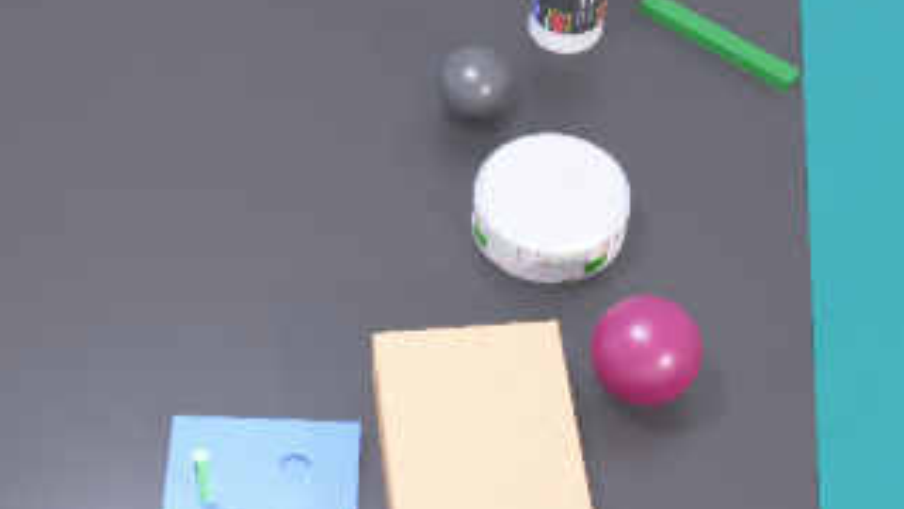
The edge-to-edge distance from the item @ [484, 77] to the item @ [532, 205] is 3.4 centimeters.
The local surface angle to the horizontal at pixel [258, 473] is 0°.
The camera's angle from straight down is 38°.
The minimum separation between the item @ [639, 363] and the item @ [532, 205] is 4.2 centimeters.
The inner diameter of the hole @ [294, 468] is 1.7 centimeters.
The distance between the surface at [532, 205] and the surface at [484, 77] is 9.3 centimeters.
